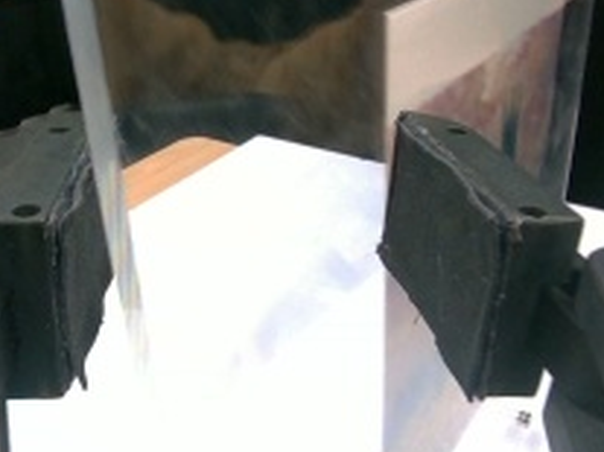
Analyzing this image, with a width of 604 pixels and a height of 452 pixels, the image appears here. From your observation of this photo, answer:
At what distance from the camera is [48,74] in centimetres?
244.4

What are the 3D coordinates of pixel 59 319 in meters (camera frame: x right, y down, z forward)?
(-0.031, 0.012, 0.079)

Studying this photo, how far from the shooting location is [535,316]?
0.087 metres

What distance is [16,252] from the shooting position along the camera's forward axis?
0.074m

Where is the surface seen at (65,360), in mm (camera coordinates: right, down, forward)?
(-32, 18, 82)

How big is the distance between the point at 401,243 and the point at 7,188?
6.5 cm

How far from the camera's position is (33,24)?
2307 mm

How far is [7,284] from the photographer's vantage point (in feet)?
0.247

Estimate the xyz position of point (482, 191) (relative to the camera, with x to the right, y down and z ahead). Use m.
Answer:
(0.024, -0.005, 0.088)

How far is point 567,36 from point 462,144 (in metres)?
0.143

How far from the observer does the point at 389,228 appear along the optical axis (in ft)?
0.388

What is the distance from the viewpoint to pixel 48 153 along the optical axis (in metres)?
0.091

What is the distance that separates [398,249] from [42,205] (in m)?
0.062

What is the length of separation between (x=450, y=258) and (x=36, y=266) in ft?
0.187

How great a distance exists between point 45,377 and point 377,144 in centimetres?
8.1

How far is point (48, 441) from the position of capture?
327mm

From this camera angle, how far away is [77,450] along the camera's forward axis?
0.323 metres
